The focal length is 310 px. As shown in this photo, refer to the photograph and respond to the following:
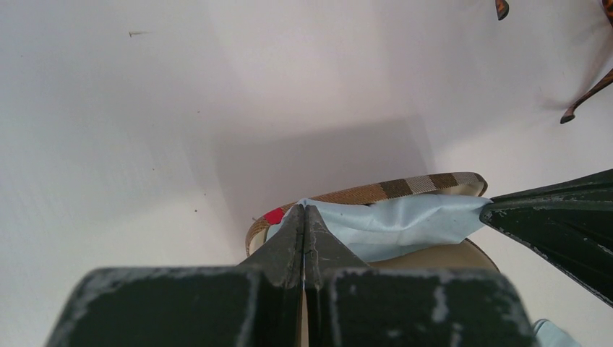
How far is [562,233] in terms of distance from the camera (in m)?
0.15

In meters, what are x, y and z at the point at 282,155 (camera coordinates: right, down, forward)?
(-0.018, -0.014, 0.211)

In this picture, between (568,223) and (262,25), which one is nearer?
(568,223)

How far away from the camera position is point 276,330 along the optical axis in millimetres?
50

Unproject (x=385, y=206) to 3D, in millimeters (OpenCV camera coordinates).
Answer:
(42, 17, 172)

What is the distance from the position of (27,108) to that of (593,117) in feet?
1.49

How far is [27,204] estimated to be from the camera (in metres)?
0.17

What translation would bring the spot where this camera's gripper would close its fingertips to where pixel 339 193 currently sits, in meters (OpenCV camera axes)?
(0.018, -0.008, 0.018)

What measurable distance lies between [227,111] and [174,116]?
32mm

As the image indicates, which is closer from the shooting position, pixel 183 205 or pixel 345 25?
pixel 183 205

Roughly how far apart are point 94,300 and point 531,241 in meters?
0.20

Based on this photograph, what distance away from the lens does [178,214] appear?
190mm

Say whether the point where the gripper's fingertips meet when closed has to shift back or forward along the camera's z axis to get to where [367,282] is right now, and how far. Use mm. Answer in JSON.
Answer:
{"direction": "back", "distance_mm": 117}

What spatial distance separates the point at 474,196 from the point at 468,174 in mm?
15

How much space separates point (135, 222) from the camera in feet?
0.60

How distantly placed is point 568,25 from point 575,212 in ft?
0.84

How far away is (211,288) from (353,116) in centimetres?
20.7

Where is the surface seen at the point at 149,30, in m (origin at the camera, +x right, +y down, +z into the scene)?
(-0.098, -0.089, 0.190)

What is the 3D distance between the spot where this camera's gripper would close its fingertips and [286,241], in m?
0.05

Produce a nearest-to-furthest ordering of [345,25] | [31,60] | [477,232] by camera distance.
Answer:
[31,60] → [345,25] → [477,232]

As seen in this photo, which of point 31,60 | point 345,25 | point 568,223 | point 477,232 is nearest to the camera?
point 568,223

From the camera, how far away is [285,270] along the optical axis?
74mm

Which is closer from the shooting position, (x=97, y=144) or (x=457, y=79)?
(x=97, y=144)

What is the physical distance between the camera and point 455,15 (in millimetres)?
260

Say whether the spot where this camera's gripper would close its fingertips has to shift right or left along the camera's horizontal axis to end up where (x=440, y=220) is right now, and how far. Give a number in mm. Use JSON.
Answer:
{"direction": "right", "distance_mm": 81}

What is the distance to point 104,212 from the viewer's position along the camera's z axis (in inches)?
7.02

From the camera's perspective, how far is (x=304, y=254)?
3.53 inches
